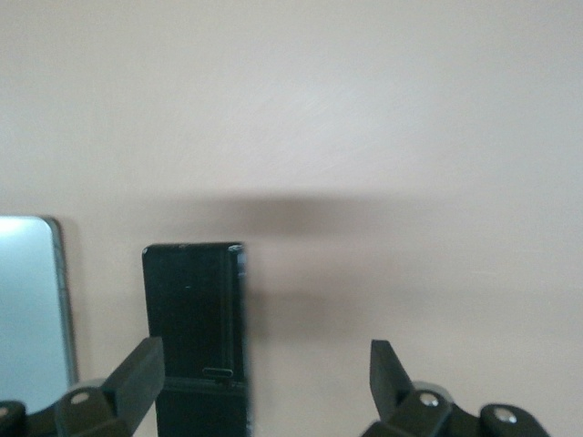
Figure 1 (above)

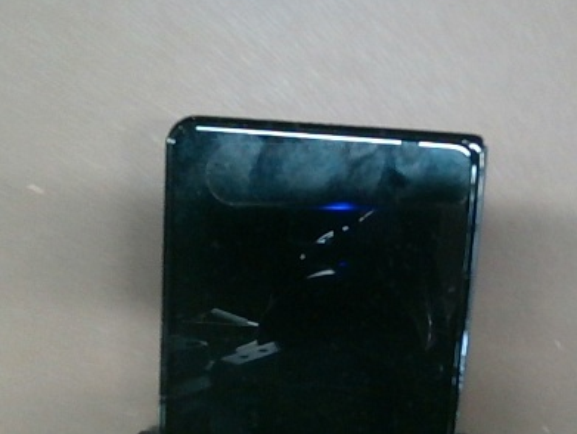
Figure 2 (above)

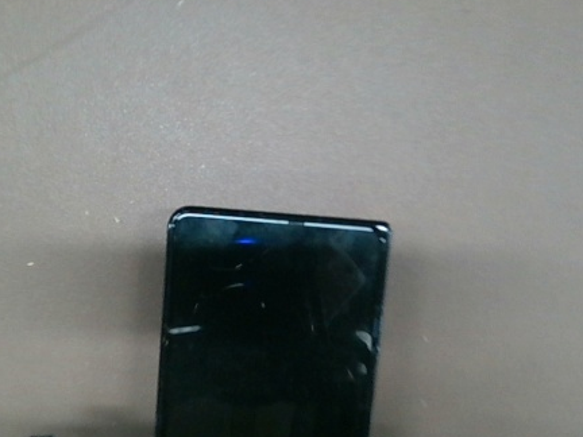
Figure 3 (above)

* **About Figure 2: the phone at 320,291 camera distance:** 0.126 metres
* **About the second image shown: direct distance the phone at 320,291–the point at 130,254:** 0.052 metres
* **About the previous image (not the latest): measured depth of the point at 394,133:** 0.121 metres
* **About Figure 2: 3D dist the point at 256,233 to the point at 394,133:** 0.037 metres
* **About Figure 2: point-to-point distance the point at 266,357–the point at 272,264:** 0.022 metres
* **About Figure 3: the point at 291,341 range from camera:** 0.156 metres
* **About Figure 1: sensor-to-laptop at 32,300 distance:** 0.256 metres
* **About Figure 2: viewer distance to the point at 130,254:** 0.147 metres
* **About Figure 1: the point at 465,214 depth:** 0.243 metres
